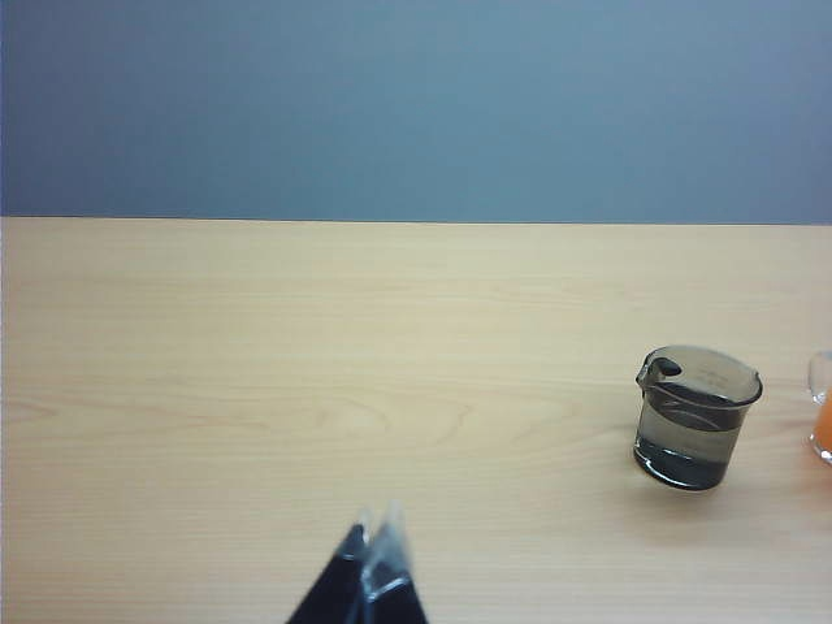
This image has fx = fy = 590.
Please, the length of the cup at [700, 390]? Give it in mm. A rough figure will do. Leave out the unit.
79
